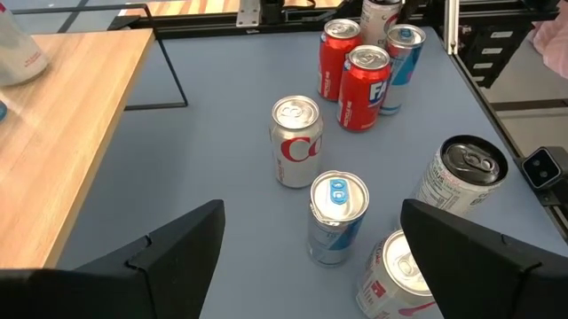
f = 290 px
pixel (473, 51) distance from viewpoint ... 70.7 cm
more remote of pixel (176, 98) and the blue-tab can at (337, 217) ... Pixel (176, 98)
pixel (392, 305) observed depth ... 24.7 cm
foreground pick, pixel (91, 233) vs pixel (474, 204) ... Pixel (474, 204)
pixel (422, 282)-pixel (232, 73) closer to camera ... Pixel (422, 282)
